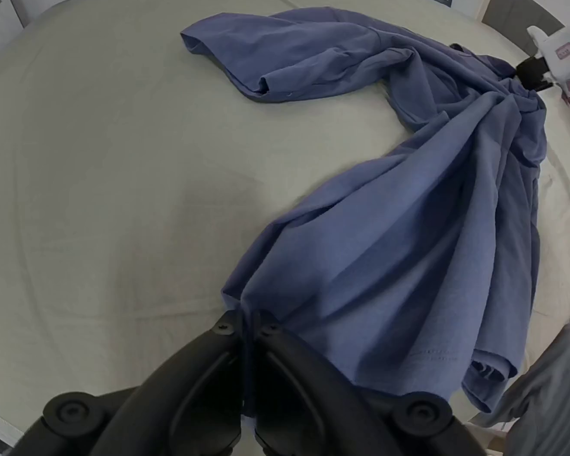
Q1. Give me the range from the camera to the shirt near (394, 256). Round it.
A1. 0.15 metres.

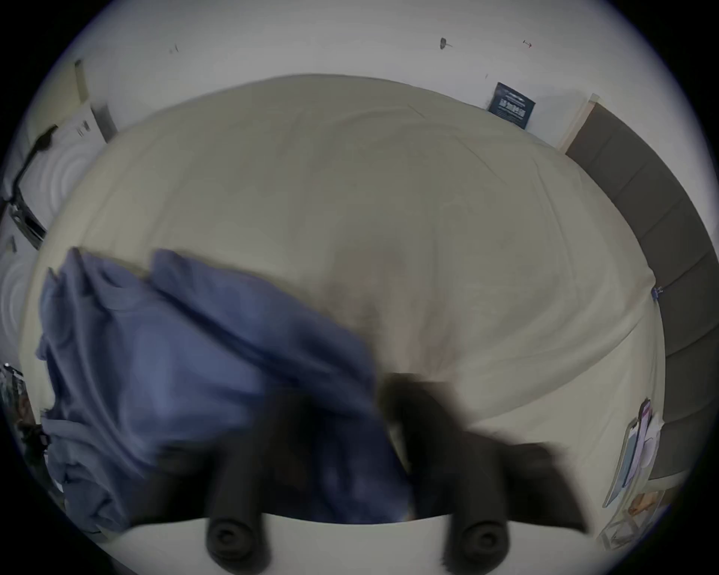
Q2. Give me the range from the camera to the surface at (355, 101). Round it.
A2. 0.31 metres.

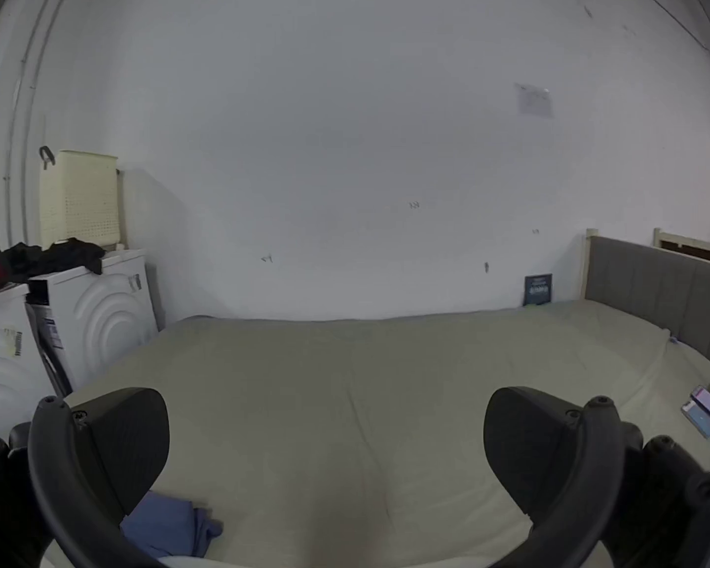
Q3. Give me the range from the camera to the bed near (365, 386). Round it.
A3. 0.72 metres.

